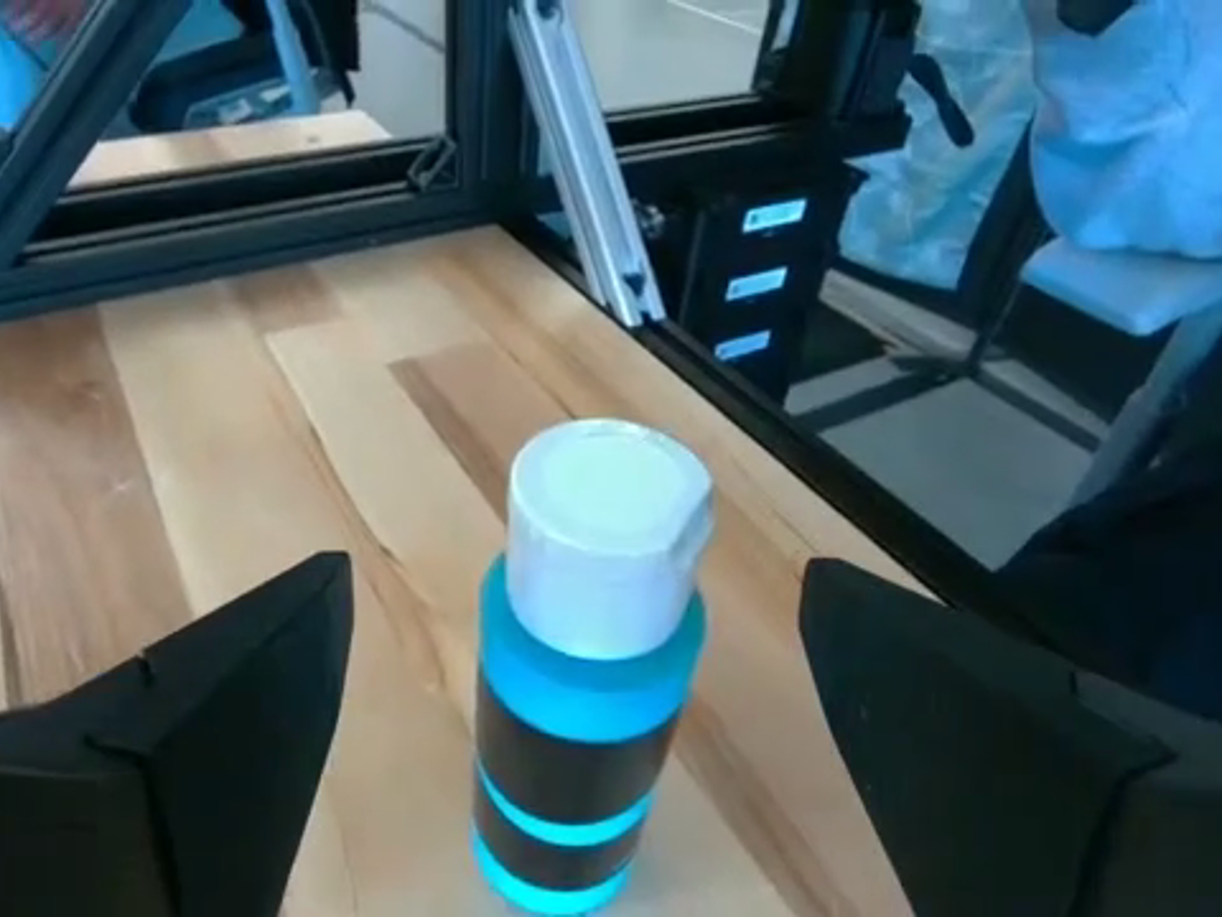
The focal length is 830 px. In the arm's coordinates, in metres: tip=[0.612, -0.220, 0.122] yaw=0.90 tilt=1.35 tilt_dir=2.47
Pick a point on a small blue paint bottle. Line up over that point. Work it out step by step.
Small blue paint bottle: at (579, 668)
Spot straight below the gripper: (585, 608)
Offset right in the picture ≈ -0.001 m
Offset up in the picture ≈ -0.002 m
Picture right, in the arm's axes = (cos(yaw), sin(yaw)) = (cos(0.90), sin(0.90)) = (0.622, 0.783)
Picture up, in the arm's axes = (-sin(yaw), cos(yaw)) = (-0.783, 0.622)
Move = offset right * picture right + offset up * picture up = -0.001 * (0.622, 0.783) + (-0.002) * (-0.783, 0.622) = (0.001, -0.002) m
Goal = tip + move = (0.612, -0.220) + (0.001, -0.002) = (0.613, -0.222) m
Length of the move = sqrt(0.001^2 + (-0.002)^2) = 0.002 m
Already lined up (within 0.02 m)? 0.002 < 0.02, so yes
